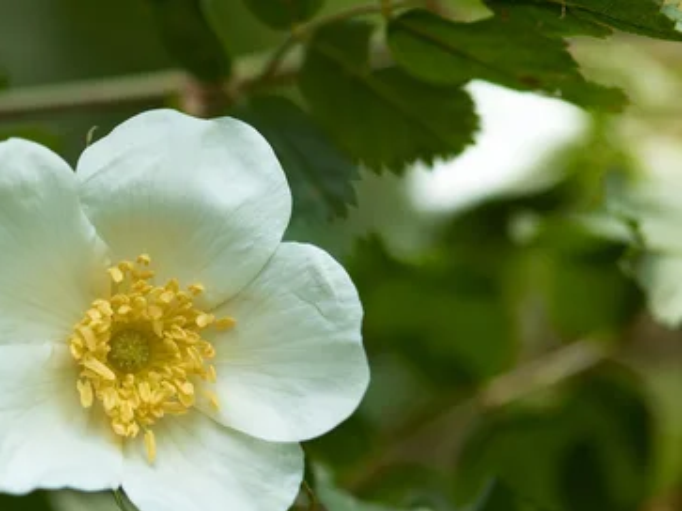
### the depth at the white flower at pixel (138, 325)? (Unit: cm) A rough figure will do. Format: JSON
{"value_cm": 20}

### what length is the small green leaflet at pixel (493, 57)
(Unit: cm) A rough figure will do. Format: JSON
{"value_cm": 3}

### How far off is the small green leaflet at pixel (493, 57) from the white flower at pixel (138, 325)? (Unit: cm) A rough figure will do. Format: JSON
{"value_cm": 5}

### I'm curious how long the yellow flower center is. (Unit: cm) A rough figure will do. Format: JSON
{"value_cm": 2}

